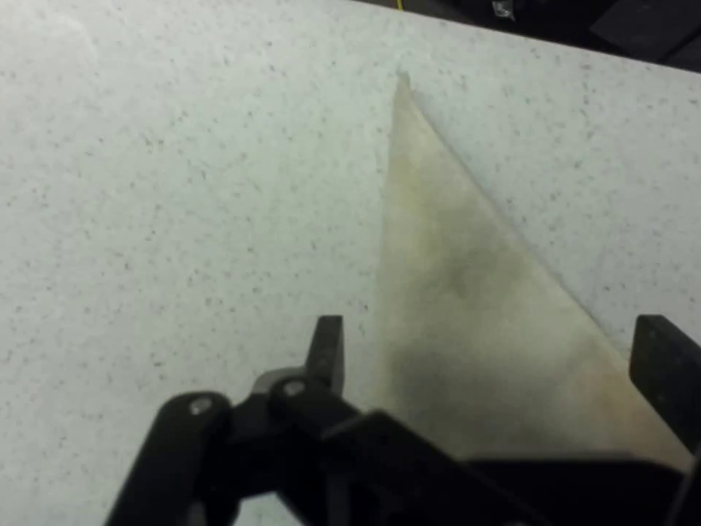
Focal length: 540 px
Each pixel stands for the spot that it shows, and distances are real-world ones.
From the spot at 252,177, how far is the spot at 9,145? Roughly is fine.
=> Approx. 11 cm.
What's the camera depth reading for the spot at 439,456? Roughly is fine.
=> Approx. 9 cm.
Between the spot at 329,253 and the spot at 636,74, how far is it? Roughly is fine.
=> Approx. 14 cm.
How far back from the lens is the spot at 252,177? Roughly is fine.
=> Approx. 22 cm.
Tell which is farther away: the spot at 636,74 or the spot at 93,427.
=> The spot at 93,427.
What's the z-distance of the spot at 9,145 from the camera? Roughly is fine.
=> Approx. 24 cm.
